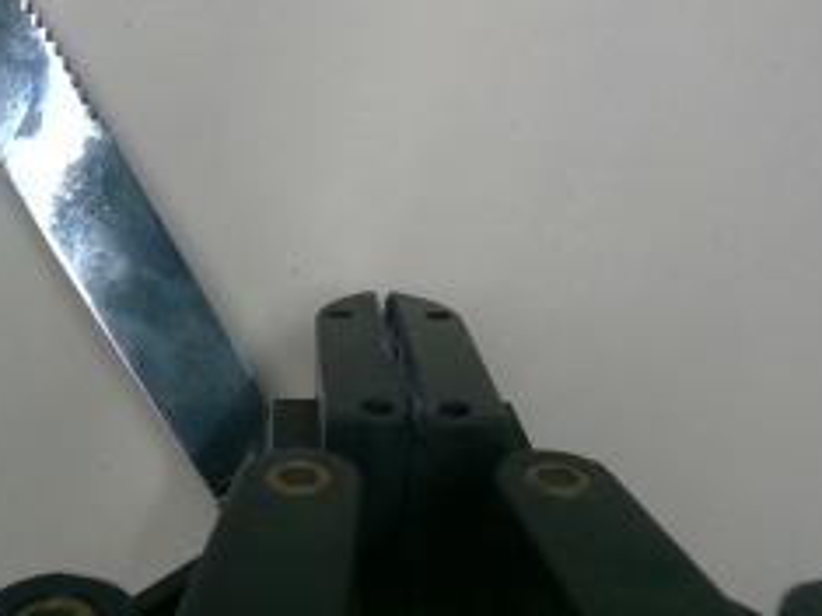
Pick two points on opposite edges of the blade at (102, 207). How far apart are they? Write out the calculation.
Physical size: about 1.5 cm
Edge pixels: (46, 241), (139, 185)
Size in pixels = sqrt((139 - 46)^2 + (241 - 185)^2) = 109 px
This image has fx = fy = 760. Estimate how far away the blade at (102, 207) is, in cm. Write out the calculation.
Distance from the camera = focal length * physical size / size in pixels = 760 * 1.5 / 109 = 10.5 cm
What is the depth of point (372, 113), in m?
0.110
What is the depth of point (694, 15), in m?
0.115
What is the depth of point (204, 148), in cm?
10.8
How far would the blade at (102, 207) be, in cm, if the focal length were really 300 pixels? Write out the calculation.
Distance from the camera = focal length * physical size / size in pixels = 300 * 1.5 / 109 = 4.1 cm
